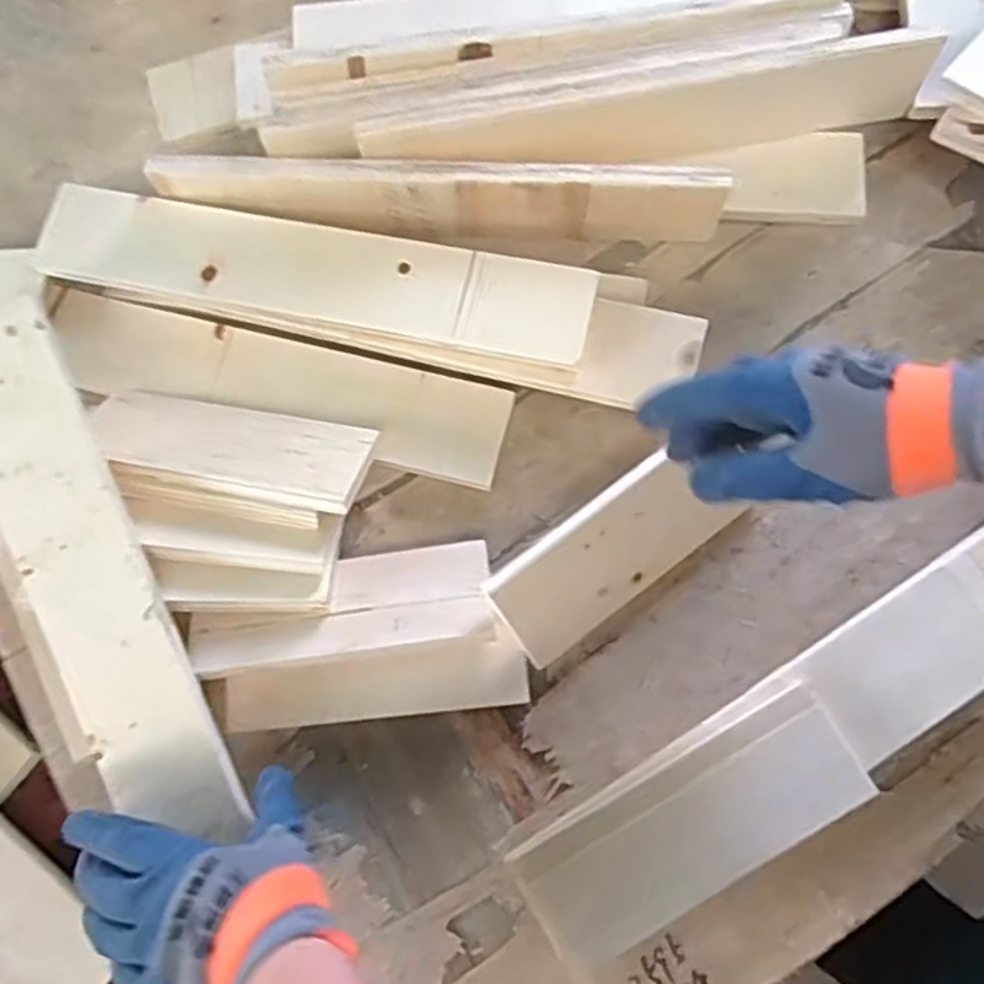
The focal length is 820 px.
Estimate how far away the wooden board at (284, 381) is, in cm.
59.7
